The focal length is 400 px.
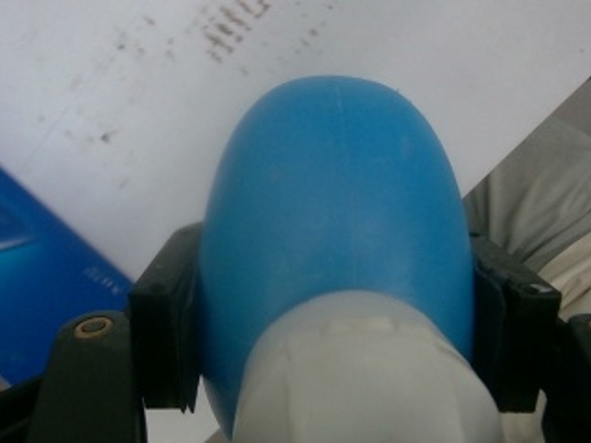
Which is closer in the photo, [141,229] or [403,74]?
[403,74]

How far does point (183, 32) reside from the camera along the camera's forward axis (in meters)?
0.320

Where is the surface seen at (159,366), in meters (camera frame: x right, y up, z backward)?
(-0.026, -0.028, -0.075)

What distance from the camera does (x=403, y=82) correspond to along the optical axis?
32.5 cm

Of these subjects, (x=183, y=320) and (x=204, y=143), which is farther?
(x=204, y=143)

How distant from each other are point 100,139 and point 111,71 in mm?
57

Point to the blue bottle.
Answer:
[335, 222]

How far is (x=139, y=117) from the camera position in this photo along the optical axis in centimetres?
33.4

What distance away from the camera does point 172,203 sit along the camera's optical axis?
0.349 m

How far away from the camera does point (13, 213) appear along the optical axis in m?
0.311

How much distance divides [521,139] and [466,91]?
61 mm

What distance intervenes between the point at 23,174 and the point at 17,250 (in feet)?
0.315

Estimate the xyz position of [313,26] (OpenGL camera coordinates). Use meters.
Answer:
(0.014, 0.154, -0.317)

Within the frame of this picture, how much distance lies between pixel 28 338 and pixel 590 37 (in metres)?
0.452

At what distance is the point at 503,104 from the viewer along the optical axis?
326mm

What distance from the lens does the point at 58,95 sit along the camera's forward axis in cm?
33.2

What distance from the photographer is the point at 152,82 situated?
0.328 meters

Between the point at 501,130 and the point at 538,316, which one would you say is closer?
the point at 538,316
